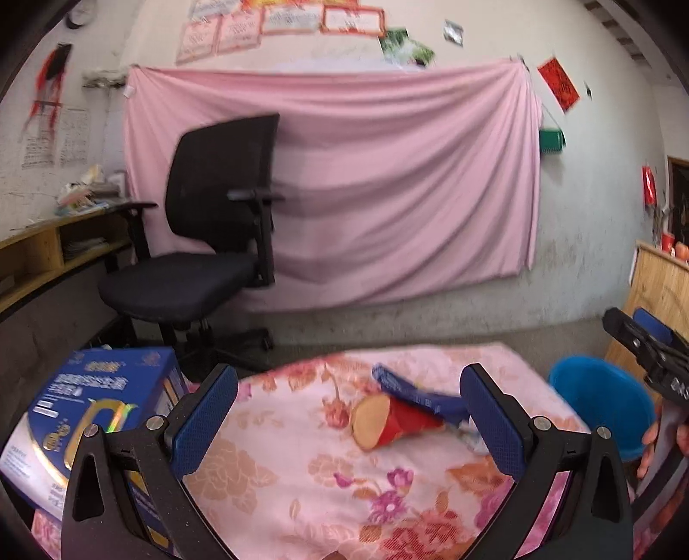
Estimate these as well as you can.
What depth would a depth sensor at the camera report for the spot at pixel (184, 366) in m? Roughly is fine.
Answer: 0.80 m
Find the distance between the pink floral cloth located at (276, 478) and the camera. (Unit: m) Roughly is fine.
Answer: 0.16 m
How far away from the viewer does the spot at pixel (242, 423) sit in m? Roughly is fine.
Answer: 0.22 m
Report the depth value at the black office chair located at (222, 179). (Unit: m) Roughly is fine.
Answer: 0.76 m
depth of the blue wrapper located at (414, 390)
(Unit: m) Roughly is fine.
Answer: 0.25 m
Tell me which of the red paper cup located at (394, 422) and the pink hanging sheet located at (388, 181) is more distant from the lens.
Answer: the pink hanging sheet
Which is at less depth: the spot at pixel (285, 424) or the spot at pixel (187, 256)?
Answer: the spot at pixel (285, 424)
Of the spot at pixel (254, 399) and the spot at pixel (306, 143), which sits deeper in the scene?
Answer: the spot at pixel (306, 143)
